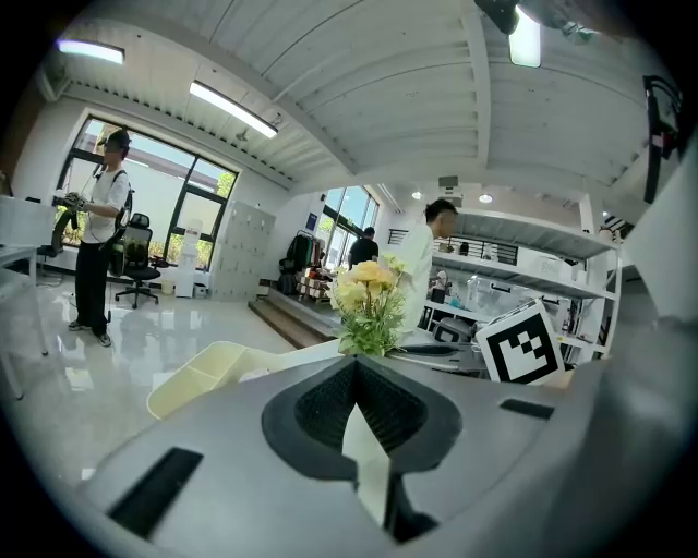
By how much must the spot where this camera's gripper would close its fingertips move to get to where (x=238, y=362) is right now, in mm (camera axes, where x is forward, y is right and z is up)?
(131, -210, -101)

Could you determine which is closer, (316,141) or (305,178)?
(316,141)

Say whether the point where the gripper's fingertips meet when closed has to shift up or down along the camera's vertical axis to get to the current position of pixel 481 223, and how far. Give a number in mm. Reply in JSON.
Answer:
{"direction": "up", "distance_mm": 543}

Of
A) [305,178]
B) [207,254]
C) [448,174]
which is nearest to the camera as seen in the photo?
[448,174]

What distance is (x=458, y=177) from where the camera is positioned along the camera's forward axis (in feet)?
5.550

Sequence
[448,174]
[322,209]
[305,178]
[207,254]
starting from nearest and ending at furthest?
[448,174] < [207,254] < [305,178] < [322,209]

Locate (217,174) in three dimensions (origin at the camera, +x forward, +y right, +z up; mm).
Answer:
(2356, -2583, 1966)

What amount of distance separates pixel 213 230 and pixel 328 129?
9.239 ft

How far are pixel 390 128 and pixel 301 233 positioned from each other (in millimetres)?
3060

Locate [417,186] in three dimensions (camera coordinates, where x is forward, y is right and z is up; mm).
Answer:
(5789, 2601, 3545)

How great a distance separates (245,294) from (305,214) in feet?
8.098

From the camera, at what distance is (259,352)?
0.287 metres

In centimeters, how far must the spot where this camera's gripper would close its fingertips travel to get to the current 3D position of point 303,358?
51.0

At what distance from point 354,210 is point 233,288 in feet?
16.140

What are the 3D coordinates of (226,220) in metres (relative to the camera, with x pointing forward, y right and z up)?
(2.516, -2.295, 1.025)

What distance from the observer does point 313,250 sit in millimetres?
3905

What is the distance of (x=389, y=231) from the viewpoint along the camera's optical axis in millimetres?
7896

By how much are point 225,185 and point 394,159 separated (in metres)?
3.166

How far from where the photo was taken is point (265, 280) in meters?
3.530

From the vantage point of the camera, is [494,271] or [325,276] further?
[325,276]

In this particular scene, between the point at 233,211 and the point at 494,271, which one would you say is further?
the point at 233,211

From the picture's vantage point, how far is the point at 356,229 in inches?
246.26

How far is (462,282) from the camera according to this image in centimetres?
167.6

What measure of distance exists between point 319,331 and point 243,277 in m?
1.887

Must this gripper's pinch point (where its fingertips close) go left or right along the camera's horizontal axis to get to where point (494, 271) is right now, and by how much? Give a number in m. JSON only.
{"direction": "right", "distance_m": 1.307}

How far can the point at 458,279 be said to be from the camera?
1701 mm

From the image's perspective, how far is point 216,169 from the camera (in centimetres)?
230.3
